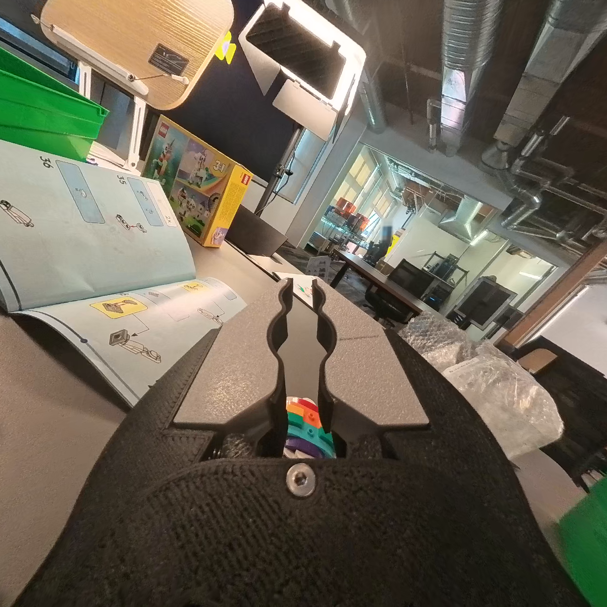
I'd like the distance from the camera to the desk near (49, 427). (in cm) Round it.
approximately 12cm
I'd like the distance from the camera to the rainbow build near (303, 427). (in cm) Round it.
approximately 19cm
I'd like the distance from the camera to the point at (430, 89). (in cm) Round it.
approximately 364cm
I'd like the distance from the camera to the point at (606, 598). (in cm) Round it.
approximately 18cm
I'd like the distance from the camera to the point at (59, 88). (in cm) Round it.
approximately 40cm
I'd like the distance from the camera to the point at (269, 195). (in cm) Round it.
approximately 80cm
